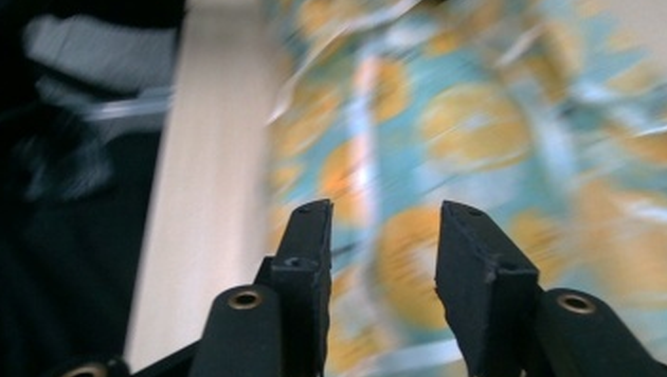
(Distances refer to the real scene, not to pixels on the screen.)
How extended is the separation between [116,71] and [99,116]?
205 mm

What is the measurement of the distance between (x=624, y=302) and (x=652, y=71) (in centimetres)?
15.4

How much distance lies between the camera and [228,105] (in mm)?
291

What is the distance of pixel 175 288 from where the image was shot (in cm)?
21.8

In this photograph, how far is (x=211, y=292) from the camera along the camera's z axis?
21.5 cm

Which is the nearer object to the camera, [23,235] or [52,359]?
[52,359]

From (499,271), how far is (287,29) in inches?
9.24

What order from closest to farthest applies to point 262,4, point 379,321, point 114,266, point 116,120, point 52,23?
1. point 379,321
2. point 114,266
3. point 262,4
4. point 116,120
5. point 52,23

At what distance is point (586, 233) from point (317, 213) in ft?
0.572

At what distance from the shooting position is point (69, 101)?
123.2cm

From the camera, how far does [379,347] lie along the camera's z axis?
0.622 ft

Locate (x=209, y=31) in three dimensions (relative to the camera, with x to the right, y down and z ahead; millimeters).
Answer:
(-100, -128, 341)

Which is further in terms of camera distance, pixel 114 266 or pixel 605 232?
pixel 114 266

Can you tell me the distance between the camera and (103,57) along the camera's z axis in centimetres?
137.0

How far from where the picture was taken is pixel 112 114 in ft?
3.949

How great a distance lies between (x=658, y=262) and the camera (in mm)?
193

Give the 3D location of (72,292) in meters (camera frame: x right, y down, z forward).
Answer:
(-0.172, 0.069, 0.273)

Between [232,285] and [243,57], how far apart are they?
0.182 m

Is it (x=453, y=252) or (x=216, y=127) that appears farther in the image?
(x=216, y=127)

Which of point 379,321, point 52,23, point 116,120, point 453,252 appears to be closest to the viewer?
point 453,252

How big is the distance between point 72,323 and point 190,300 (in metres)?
0.106

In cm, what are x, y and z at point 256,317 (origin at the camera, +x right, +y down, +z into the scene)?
(-1.2, 2.0, 6.4)

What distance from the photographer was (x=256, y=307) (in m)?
0.066
